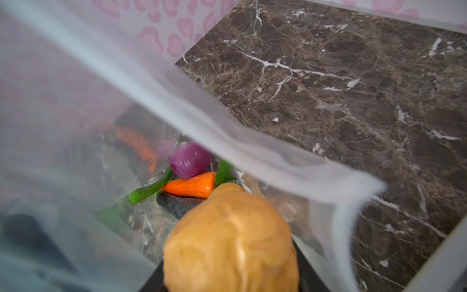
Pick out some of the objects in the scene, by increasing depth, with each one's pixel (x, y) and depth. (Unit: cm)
orange carrot: [201, 186]; 24.3 cm
dark green avocado: [178, 206]; 25.4 cm
purple onion: [190, 159]; 26.5 cm
green chili pepper: [140, 194]; 27.1 cm

